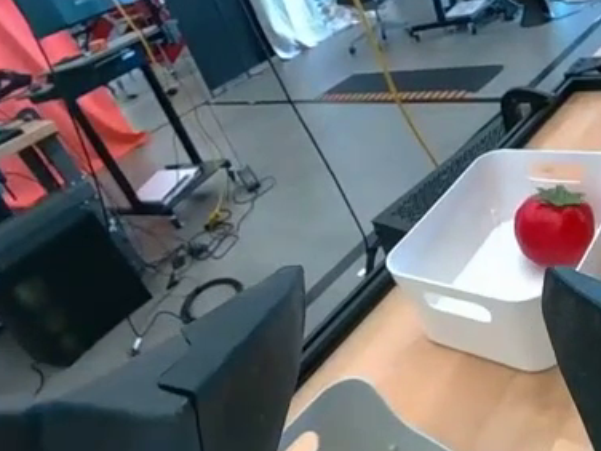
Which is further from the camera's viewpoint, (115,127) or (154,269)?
(115,127)

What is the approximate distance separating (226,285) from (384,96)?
2059 millimetres

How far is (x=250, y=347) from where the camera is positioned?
0.252ft

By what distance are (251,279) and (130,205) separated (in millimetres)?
1309

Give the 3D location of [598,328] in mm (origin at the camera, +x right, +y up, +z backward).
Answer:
(49, -17, -79)

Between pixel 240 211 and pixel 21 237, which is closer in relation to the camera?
pixel 21 237

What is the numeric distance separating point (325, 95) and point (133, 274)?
2443mm

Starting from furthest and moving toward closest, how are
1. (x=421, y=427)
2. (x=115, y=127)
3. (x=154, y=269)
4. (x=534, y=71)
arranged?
(x=115, y=127)
(x=534, y=71)
(x=154, y=269)
(x=421, y=427)

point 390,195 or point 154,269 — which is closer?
point 390,195

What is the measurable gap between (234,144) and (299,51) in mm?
2332

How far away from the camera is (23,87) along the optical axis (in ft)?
9.574

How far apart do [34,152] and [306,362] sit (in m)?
2.639

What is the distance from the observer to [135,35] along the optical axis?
114.74 inches

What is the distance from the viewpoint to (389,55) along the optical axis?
466.6cm

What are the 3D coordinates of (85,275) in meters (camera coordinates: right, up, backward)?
(-0.934, -0.220, -2.457)

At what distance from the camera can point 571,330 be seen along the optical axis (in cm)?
9.0

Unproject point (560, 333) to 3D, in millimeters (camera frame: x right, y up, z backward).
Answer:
(50, -21, -95)

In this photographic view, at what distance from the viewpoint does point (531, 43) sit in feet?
11.673

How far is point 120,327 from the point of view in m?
2.529

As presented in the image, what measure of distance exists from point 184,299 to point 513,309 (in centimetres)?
229.4

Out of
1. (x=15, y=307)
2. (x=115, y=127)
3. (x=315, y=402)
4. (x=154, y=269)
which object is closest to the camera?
(x=315, y=402)

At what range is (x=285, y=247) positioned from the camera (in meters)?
2.555

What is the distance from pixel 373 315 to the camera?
0.498 metres
